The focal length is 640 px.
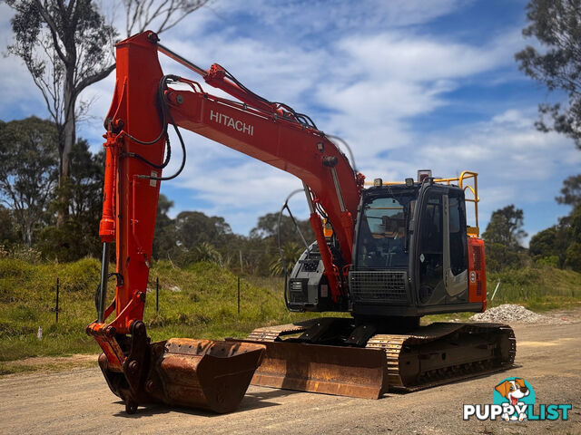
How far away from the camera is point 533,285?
1355 inches

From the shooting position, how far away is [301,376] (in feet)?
29.0

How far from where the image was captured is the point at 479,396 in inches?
317

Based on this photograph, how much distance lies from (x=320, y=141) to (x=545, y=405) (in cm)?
469

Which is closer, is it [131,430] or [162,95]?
[131,430]

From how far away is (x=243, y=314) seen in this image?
1911 cm

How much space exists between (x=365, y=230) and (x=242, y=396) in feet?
10.4

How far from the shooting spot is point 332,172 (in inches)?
380

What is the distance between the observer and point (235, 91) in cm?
855

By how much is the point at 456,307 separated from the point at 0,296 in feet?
43.2

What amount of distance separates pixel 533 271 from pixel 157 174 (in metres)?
37.6

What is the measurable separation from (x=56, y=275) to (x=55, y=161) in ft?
81.6

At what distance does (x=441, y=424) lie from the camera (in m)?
6.60

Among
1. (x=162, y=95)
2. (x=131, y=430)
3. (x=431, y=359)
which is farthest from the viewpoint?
(x=431, y=359)

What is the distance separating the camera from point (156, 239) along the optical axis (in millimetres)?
44656

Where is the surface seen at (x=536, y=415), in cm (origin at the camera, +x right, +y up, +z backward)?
(273, -221, -710)

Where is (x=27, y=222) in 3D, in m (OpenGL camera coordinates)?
(-17.03, -0.32, -41.31)

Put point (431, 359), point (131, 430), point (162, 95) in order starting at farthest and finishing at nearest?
point (431, 359)
point (162, 95)
point (131, 430)

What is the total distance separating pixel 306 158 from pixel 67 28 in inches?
1055

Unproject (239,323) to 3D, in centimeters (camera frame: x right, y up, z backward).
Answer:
(-146, -300, -1809)

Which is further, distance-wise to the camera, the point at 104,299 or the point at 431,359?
the point at 431,359

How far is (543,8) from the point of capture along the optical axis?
1544 inches
